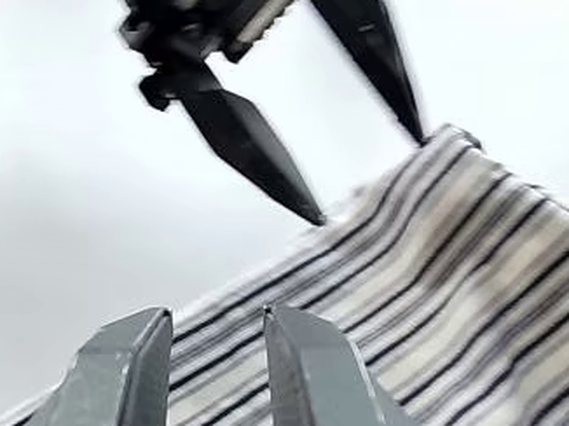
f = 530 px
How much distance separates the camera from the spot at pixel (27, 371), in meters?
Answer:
0.223 meters
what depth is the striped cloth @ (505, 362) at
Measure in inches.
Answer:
8.3 inches
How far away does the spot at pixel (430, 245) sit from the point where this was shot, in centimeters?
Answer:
25.0 centimeters
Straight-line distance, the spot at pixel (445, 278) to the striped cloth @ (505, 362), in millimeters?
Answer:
43 millimeters
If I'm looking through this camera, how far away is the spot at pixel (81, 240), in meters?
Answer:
0.277 meters
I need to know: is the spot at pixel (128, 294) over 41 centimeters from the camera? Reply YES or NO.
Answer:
NO
